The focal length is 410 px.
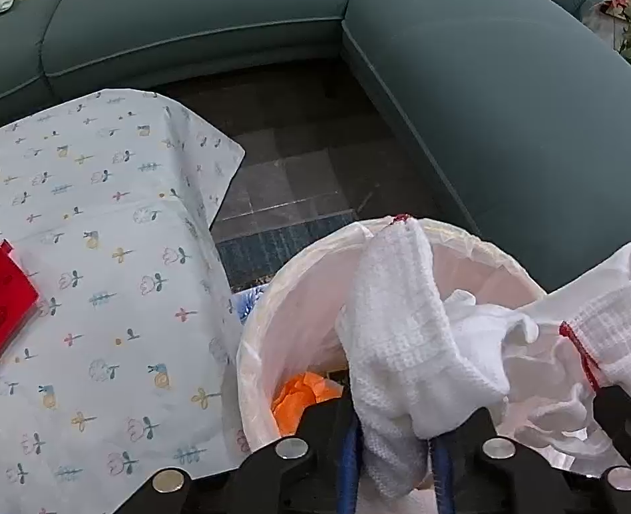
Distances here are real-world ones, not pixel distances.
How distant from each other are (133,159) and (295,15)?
0.612 metres

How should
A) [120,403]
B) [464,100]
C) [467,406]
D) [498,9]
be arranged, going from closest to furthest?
[467,406]
[120,403]
[464,100]
[498,9]

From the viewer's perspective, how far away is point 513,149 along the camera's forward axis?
51.0 centimetres

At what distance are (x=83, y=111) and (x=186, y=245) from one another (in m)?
0.243

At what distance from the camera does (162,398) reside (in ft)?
0.837

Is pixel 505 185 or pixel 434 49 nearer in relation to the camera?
pixel 505 185

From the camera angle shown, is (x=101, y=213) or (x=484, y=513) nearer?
(x=484, y=513)

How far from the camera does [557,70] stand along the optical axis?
62.3 centimetres

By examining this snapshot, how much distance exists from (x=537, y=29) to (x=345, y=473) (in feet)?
3.156

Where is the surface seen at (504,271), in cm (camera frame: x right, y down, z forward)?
(15.4, 1.2, 31.1)

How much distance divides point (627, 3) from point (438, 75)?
1361 millimetres

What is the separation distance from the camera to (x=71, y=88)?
70.8 cm

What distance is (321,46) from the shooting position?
888mm

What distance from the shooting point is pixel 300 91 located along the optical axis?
3.698ft

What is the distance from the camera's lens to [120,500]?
0.704 feet

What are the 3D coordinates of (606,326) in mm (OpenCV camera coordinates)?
(115, 28, 133)

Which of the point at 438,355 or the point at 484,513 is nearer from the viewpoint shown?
the point at 484,513

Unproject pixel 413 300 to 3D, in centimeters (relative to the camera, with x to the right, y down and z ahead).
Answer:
(2.1, 1.0, 8.9)

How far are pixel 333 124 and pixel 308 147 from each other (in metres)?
0.116

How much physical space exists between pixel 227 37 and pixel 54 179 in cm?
58.3

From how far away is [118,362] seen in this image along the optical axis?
10.43 inches

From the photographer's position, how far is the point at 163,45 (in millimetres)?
730

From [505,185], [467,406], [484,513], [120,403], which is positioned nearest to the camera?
[484,513]
